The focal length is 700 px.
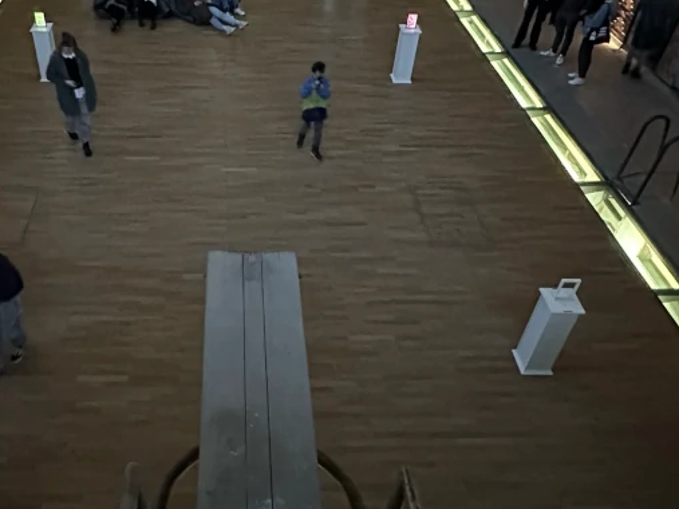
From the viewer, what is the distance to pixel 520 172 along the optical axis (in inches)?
348

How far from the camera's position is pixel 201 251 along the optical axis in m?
7.03

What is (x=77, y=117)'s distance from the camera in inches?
307

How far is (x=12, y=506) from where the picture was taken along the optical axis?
15.6 feet

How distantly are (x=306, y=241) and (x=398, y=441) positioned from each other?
2.49 m

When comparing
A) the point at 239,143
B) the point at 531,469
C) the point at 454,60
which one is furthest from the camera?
the point at 454,60

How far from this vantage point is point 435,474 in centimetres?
545

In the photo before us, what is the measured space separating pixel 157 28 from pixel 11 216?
537cm

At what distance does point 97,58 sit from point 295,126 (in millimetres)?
3554

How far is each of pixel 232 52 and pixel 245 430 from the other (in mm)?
8826

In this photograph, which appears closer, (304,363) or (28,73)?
(304,363)

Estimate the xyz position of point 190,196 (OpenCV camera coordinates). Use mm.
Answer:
(-1724, -673, 7776)

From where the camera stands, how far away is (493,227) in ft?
26.0

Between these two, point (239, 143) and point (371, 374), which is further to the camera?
point (239, 143)

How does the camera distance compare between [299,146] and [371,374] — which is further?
[299,146]

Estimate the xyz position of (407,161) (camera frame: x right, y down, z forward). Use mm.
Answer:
(775, -1160, 8791)

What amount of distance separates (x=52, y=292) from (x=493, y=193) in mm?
5037

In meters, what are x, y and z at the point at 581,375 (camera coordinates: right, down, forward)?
(2.00, 1.02, 6.42)

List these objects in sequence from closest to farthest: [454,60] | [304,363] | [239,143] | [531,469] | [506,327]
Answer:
[304,363] < [531,469] < [506,327] < [239,143] < [454,60]

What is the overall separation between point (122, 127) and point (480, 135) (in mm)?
4656

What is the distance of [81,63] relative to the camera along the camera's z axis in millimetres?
7453

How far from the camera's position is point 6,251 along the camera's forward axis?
6.74 meters

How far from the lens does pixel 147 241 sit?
7085 millimetres
